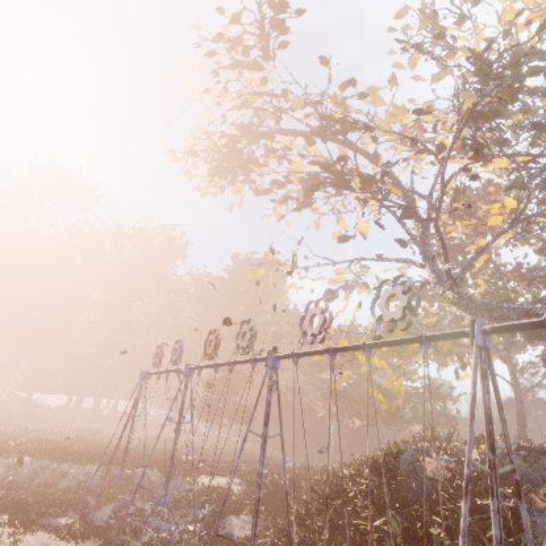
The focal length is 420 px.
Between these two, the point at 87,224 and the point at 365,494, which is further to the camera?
the point at 87,224

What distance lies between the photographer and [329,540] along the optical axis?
1570cm

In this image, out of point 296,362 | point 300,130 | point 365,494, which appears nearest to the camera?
point 296,362

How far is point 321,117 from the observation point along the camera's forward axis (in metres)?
15.7

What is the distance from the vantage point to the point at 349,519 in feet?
52.1

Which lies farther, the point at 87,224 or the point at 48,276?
the point at 87,224

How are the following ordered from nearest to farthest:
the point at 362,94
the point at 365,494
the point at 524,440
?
the point at 365,494
the point at 362,94
the point at 524,440

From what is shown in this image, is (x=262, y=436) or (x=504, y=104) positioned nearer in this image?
(x=262, y=436)

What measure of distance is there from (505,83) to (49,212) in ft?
239

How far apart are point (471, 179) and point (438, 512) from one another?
11.5 meters

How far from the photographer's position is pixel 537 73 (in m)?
14.5

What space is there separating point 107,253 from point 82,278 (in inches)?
235

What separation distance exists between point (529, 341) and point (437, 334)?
20.5 metres

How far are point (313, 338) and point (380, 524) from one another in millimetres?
8261

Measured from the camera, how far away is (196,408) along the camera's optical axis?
4505 cm

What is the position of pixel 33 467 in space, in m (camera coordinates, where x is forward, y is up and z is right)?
(24.94, -11.08, -13.83)

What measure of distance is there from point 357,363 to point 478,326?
52.3 metres

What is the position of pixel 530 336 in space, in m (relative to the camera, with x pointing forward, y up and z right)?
(24.04, -3.39, 14.32)

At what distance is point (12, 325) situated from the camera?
58166 millimetres

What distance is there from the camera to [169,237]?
254ft

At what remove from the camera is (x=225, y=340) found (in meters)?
58.2

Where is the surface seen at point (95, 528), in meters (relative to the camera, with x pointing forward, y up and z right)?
(16.76, -9.65, -6.81)

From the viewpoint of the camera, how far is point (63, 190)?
71.0 m
